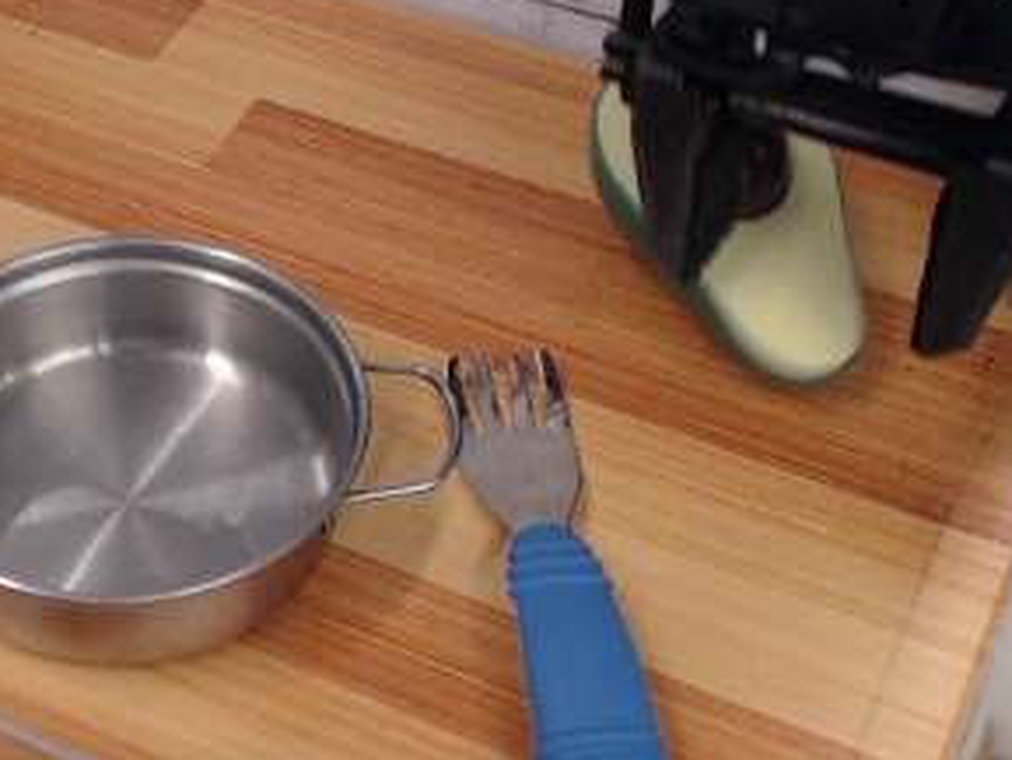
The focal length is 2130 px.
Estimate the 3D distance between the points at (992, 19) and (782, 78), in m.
0.040
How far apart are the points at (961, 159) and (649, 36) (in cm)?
6.6
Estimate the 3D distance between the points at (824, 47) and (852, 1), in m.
0.010
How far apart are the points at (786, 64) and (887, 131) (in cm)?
2.5
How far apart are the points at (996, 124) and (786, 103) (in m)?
0.039
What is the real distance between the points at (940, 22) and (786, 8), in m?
0.028
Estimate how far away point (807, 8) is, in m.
0.397
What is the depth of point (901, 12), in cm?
38.6
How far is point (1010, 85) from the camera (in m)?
0.386
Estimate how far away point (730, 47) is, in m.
0.428
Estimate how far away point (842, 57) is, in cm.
39.5
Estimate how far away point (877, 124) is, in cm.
41.0
